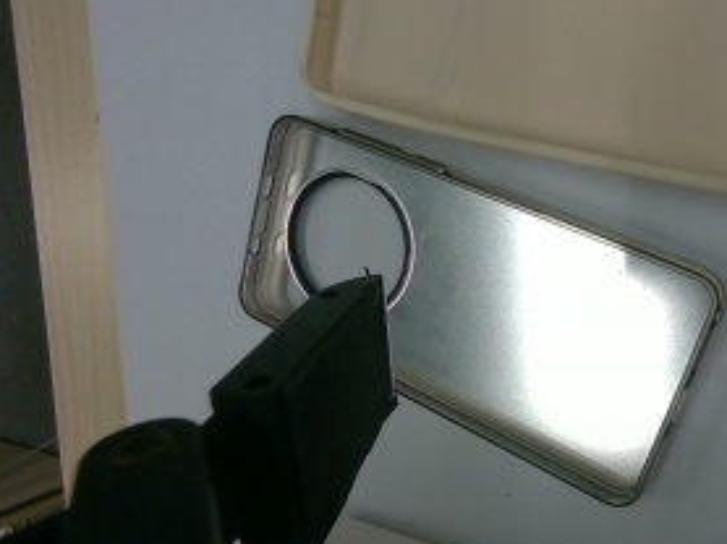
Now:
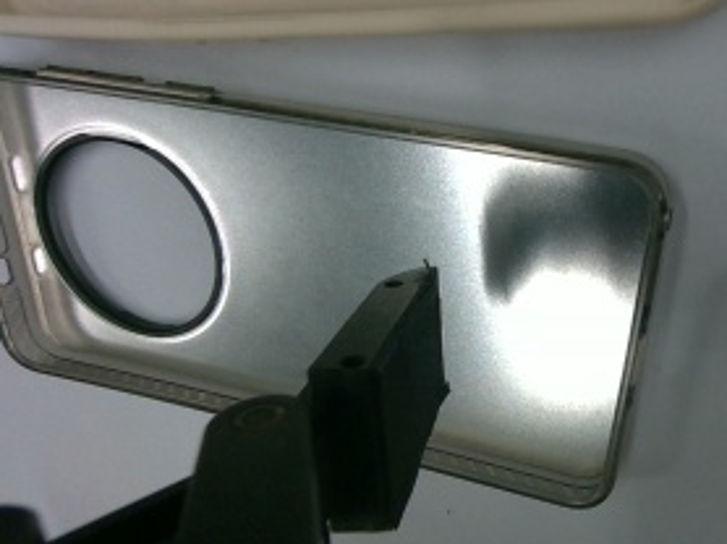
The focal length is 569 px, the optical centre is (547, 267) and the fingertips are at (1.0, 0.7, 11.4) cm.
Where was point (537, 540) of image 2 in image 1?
[572, 530]
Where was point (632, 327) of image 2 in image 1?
[680, 381]
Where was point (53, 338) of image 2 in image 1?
[265, 297]
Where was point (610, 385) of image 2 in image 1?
[654, 420]
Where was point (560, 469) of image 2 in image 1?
[603, 478]
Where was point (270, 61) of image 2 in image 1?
[488, 157]
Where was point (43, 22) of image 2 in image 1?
[348, 102]
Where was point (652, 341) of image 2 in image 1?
[692, 394]
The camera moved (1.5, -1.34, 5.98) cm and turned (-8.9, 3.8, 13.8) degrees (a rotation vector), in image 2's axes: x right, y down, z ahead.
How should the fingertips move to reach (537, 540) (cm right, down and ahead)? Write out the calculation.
Match in image 1: (572, 530)
Lens distortion: small
Without the rotation = (572, 530) rotated by (8.9, -3.8, -13.8) degrees = (582, 421)
Shift in y = 421 - 540 = -119 px
Pixels from centre = 421 - 267 = 154 px
Depth = (focal length · move down - pixels from centre · move ahead) / shift = (569 · (-1.34) - 154 · 5.98) / (-119) = (-762.46 - 920.92) / (-119) = -1683.38 / (-119) = 14.1 cm
Right of the camera = (x - centre x) · depth / focal length = (537 - 547) · 14.1 / 569 = -0.2 cm
Down from the camera = (y - centre y) · depth / focal length = (540 - 267) · 14.1 / 569 = 6.8 cm
Offset = (right, down, depth) - fingertips = (-0.2, 6.8, 14.1) - (1.0, 0.7, 11.4) = (-1.2, 6.1, 2.7) cm
Is that point where the fingertips would close? no
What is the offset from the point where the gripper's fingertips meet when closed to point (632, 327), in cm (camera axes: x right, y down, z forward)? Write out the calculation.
Match in image 1: (680, 381)
Lens distortion: small
Without the rotation = (680, 381) rotated by (8.9, -3.8, -13.8) degrees = (652, 262)
Shift in y = 262 - 327 = -65 px
Pixels from centre = 262 - 267 = -5 px
Depth = (focal length · move down - pixels from centre · move ahead) / shift = (569 · (-1.34) - (-5) · 5.98) / (-65) = (-762.46 - (-29.9)) / (-65) = -732.56 / (-65) = 11.3 cm
Right of the camera = (x - centre x) · depth / focal length = (632 - 547) · 11.3 / 569 = 1.7 cm
Down from the camera = (y - centre y) · depth / focal length = (327 - 267) · 11.3 / 569 = 1.2 cm
Offset = (right, down, depth) - fingertips = (1.7, 1.2, 11.3) - (1.0, 0.7, 11.4) = (0.7, 0.5, -0.1) cm
Is that point where the fingertips would close? yes
